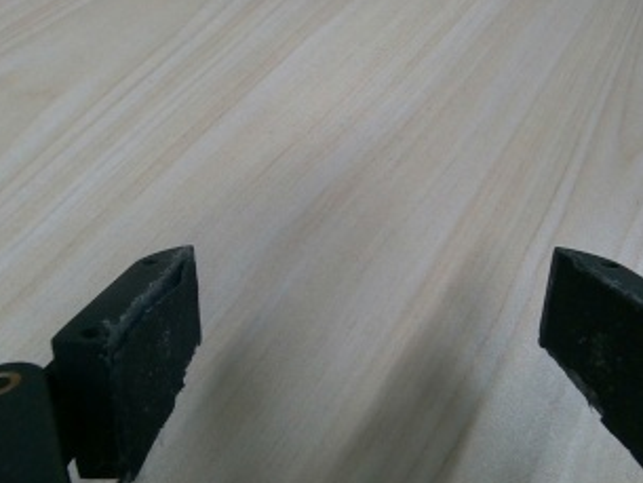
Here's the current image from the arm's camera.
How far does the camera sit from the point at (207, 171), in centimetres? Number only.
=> 14.1
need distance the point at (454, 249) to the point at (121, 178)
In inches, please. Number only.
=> 4.0
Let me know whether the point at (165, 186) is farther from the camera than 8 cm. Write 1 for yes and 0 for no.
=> 1
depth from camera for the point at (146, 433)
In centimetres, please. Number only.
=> 7.3
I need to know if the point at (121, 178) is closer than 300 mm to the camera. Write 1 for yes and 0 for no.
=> 1
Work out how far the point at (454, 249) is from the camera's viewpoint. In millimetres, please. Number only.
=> 134
